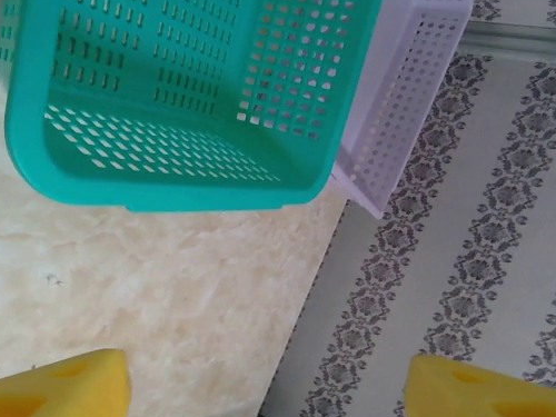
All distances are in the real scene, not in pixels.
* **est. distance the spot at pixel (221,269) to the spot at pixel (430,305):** 36.7 centimeters.
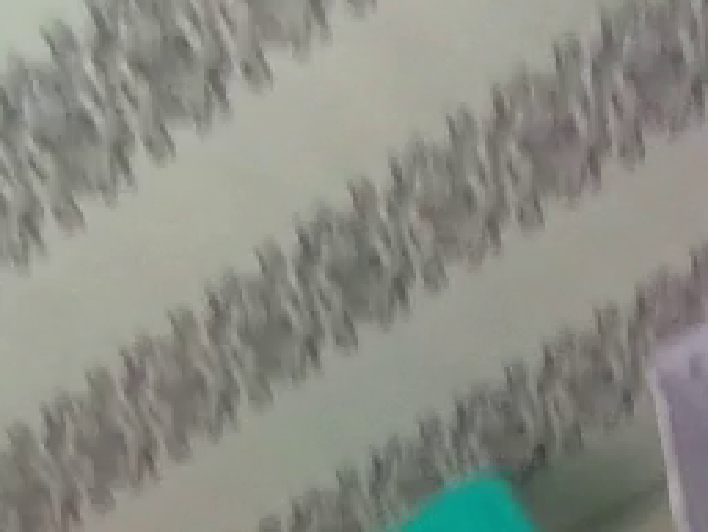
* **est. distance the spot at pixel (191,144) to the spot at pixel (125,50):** 4.9 centimeters.
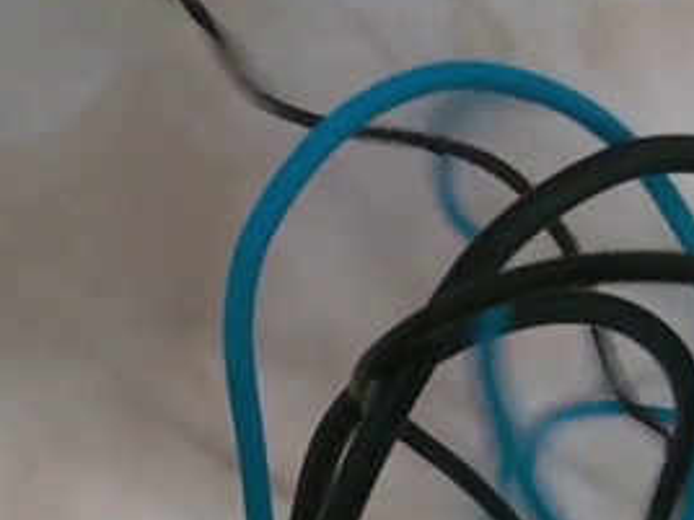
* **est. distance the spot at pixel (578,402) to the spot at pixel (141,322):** 5.8 centimeters.
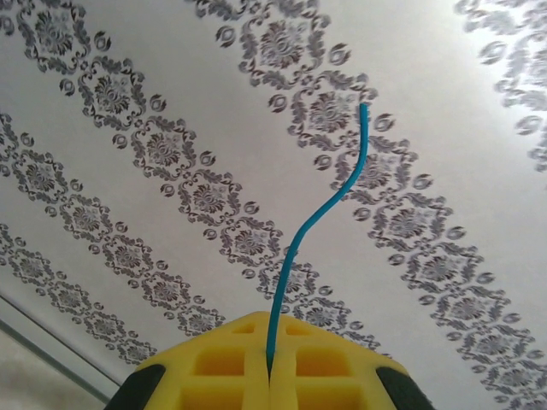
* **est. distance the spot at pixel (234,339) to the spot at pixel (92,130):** 29.0 centimeters.
